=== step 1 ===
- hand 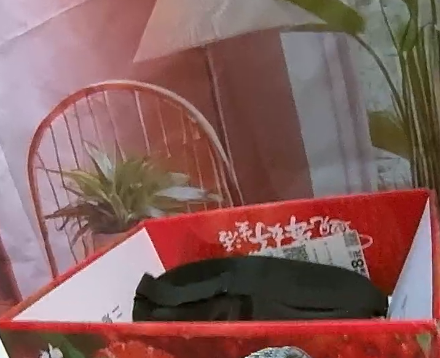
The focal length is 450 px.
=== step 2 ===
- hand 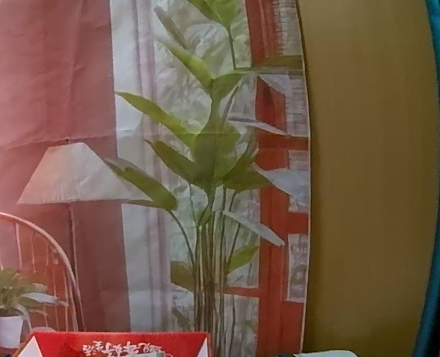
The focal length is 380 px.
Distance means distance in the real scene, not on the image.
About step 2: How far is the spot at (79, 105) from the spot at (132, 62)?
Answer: About 0.146 metres.
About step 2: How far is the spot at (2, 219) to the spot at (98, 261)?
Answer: About 0.245 metres.
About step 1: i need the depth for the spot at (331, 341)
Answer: About 0.202 metres.
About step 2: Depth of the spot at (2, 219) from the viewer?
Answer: About 0.781 metres.
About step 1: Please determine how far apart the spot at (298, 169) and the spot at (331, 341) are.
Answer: About 0.479 metres.
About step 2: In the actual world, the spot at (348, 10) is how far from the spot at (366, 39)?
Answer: About 0.077 metres.
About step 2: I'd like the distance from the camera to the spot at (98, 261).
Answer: About 0.814 metres.
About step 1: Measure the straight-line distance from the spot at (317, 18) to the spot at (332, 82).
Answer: About 0.094 metres.
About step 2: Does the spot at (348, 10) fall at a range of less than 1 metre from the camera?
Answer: Yes.
